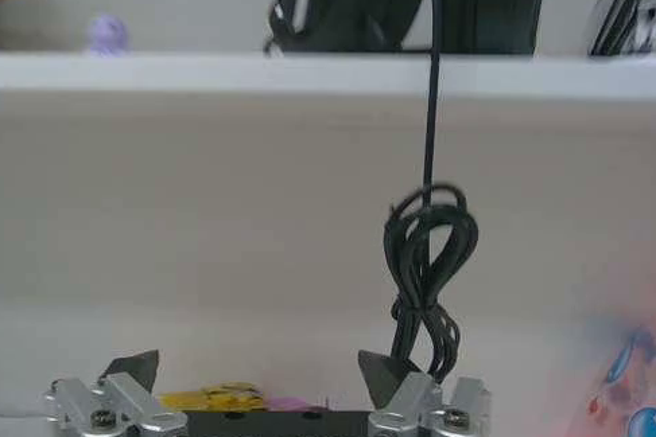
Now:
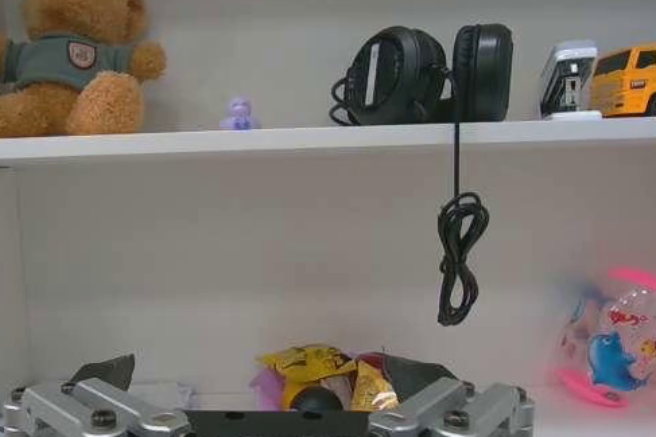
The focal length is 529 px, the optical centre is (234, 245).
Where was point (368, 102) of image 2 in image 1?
[298, 24]
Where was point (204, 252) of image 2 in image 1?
[99, 246]
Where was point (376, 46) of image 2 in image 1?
out of view
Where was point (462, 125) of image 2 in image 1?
[446, 58]
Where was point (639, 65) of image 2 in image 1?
out of view
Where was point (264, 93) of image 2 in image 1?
[189, 30]
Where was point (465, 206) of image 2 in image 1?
[437, 209]
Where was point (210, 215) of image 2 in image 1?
[109, 198]
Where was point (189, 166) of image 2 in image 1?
[82, 127]
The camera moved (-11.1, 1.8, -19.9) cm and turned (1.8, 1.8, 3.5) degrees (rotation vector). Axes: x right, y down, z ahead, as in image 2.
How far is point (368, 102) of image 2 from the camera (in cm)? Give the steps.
Same point in image 1: (298, 24)
Lens distortion: small
Corrected for the turn = (298, 24) rotated by (-1.8, -1.8, -3.5) degrees = (268, 41)
Disparity in x = 268 - 368 = -100 px
Pixels from centre = 268 - 234 = 34 px
Depth = (focal length × move right - pixels from centre × move ahead) / disparity = (529 × (-11.1) - 34 × (-19.9)) / (-100) = (-5871.9 - (-676.6)) / (-100) = -5195.3 / (-100) = 52.0 cm
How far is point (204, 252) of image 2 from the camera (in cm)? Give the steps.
Same point in image 1: (99, 246)
Lens distortion: small
Corrected for the turn = (99, 246) rotated by (-1.8, -1.8, -3.5) degrees = (82, 272)
Disparity in x = 82 - 204 = -122 px
Pixels from centre = 82 - 234 = -152 px
Depth = (focal length × move right - pixels from centre × move ahead) / disparity = (529 × (-11.1) - (-152) × (-19.9)) / (-122) = (-5871.9 - 3024.8) / (-122) = -8896.7 / (-122) = 72.9 cm
